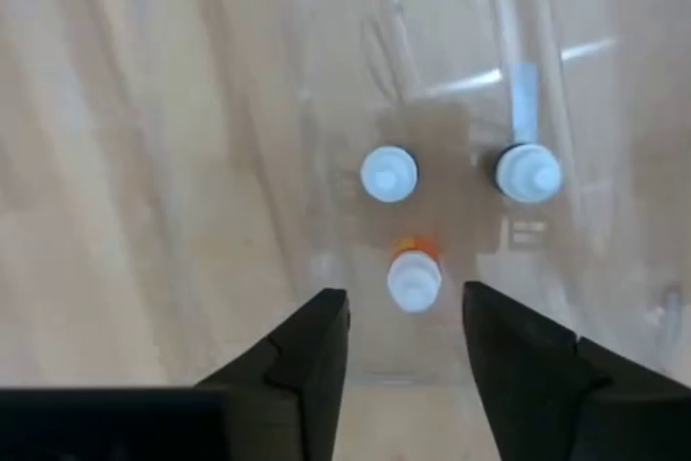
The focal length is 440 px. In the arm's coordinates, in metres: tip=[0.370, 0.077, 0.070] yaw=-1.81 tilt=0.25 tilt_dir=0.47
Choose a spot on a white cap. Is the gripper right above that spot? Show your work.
White cap: pixel (390, 172)
Where the gripper would land: (419, 237)
Offset right in the picture ≈ -0.010 m
Offset up in the picture ≈ 0.027 m
Picture right, in the arm's axes = (cos(yaw), sin(yaw)) = (cos(-1.81), sin(-1.81)) = (-0.237, -0.972)
Picture up, in the arm's axes = (-sin(yaw), cos(yaw)) = (0.972, -0.237)
Move = offset right * picture right + offset up * picture up = -0.010 * (-0.237, -0.972) + 0.027 * (0.972, -0.237) = (0.029, 0.003) m
Goal = tip + move = (0.370, 0.077) + (0.029, 0.003) = (0.399, 0.080) m
Length of the move = sqrt(0.029^2 + 0.003^2) = 0.029 m
Lined up (within 0.02 m)? 0.029 >= 0.02, so no
